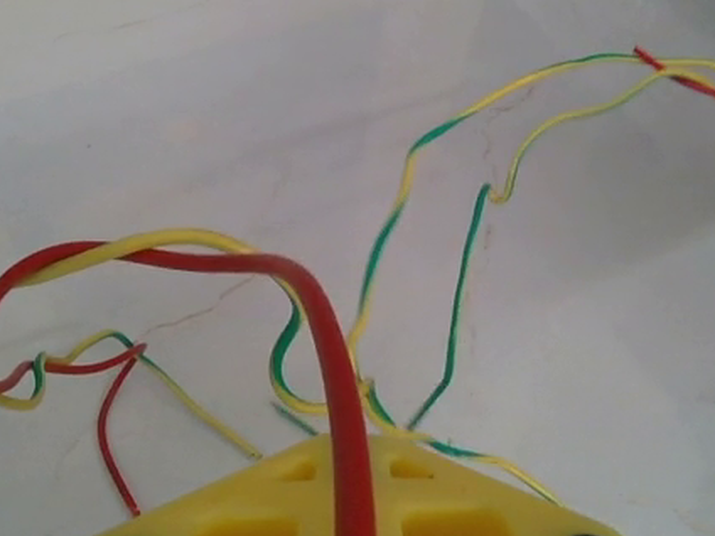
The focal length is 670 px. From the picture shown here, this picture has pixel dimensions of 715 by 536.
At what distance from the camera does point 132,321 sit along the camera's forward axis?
30.6 cm

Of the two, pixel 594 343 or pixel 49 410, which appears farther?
pixel 594 343

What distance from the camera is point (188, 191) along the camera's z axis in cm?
35.0

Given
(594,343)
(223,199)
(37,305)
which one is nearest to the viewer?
(37,305)

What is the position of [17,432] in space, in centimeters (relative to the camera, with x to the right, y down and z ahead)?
(-14.0, 6.8, 27.4)

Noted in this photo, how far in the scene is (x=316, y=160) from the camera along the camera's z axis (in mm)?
370

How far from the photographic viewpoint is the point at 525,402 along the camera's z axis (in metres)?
0.306

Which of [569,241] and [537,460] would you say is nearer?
[537,460]

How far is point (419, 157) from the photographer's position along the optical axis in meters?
0.379

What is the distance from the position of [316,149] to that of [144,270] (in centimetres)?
11.8

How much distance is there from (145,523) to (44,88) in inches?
14.73

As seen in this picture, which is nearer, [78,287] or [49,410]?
[49,410]

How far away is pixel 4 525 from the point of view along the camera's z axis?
255mm

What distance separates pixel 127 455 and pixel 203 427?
32 mm

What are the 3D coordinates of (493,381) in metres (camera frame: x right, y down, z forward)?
(0.062, 0.052, 0.309)

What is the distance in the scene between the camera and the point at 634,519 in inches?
11.12

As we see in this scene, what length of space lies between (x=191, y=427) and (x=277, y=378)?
0.041 meters

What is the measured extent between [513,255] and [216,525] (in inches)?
11.61

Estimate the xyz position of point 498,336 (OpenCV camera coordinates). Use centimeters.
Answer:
(6.7, 3.2, 32.3)

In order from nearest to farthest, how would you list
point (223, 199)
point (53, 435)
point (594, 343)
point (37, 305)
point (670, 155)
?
point (53, 435), point (37, 305), point (594, 343), point (223, 199), point (670, 155)

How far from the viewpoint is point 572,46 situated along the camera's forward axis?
450 millimetres

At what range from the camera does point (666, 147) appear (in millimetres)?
405

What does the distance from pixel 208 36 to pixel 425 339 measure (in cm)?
24.7
